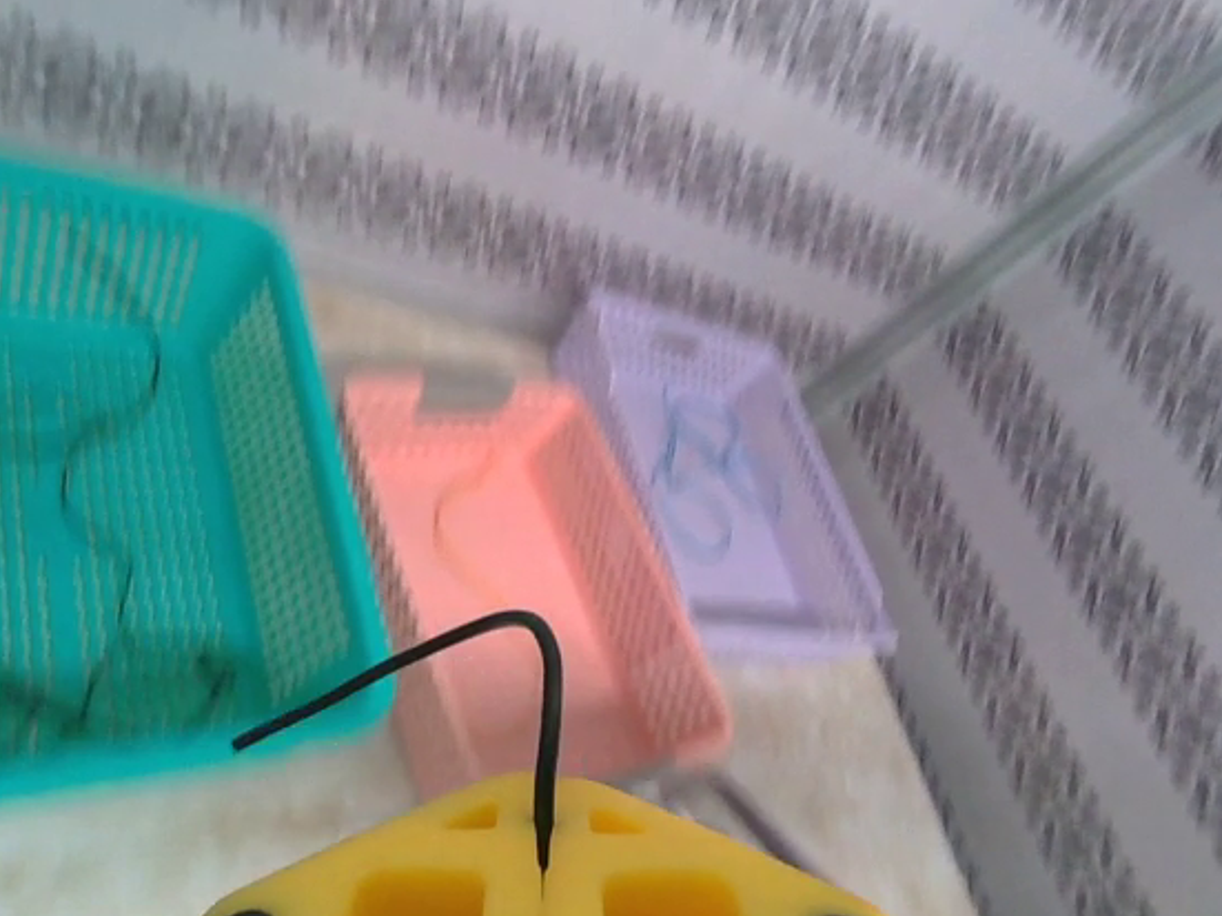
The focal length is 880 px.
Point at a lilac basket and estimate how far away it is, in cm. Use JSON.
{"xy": [697, 406], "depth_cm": 92.1}
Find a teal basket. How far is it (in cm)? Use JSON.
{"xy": [105, 564], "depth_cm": 49.3}
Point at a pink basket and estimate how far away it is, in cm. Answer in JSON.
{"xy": [504, 506], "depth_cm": 69.2}
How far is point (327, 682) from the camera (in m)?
0.462
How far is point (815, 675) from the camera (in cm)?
80.2
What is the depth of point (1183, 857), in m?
0.698
